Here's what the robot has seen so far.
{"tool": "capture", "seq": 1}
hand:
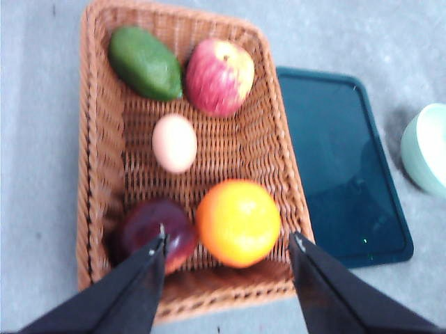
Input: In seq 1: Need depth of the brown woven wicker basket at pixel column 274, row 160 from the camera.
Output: about 32.9 cm
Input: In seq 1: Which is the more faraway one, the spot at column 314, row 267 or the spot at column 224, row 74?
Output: the spot at column 224, row 74
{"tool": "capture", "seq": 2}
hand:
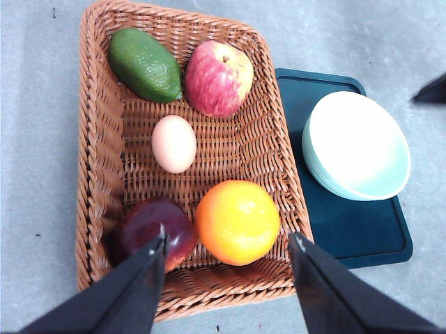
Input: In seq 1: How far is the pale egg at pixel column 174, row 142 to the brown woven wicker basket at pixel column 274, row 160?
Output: about 10.5 cm
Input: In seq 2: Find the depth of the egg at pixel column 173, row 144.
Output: about 29.9 cm
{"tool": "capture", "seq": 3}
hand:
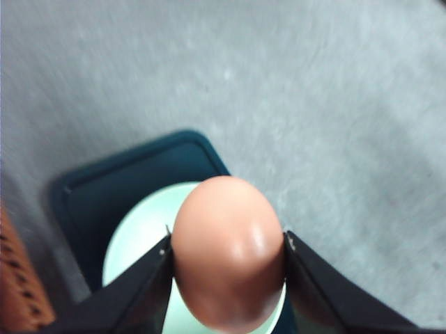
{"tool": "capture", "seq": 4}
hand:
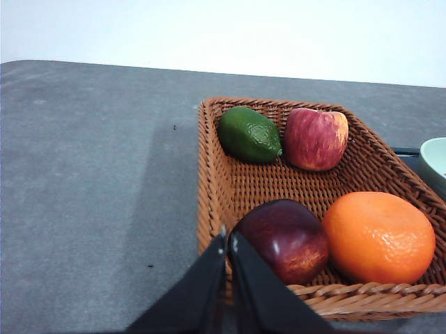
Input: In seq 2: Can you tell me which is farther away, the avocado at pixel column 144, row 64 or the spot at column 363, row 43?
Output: the spot at column 363, row 43
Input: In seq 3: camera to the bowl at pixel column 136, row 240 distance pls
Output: about 25.1 cm
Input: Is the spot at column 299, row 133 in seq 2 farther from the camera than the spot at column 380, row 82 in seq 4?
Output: no
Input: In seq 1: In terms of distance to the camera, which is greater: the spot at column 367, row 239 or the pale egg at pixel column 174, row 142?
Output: the spot at column 367, row 239
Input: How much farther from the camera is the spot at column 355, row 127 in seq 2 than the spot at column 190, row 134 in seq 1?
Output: 11.6 cm
